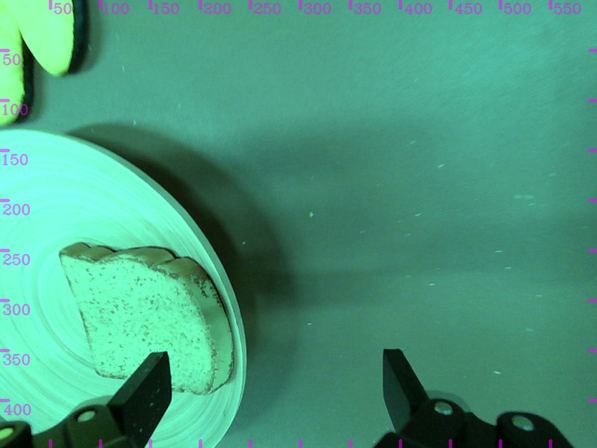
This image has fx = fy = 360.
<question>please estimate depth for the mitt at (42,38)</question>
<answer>Looks like 252 millimetres.</answer>
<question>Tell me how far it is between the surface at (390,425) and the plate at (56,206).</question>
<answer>They're about 318 millimetres apart.</answer>
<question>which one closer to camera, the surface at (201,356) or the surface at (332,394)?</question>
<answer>The surface at (201,356) is closer to the camera.</answer>
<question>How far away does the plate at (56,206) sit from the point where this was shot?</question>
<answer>It's about 285 millimetres away.</answer>
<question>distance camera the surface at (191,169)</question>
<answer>266 millimetres from the camera.</answer>
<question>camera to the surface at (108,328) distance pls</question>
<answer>Close to 291 millimetres.</answer>
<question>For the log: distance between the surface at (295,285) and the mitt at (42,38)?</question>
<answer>It's about 251 millimetres.</answer>
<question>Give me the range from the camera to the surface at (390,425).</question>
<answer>I'd estimate 287 millimetres.</answer>
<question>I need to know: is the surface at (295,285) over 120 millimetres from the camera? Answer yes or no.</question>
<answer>Yes.</answer>
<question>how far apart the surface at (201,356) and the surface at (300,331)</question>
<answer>Around 77 millimetres, point to point.</answer>
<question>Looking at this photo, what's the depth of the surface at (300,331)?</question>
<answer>Roughly 282 millimetres from the viewpoint.</answer>
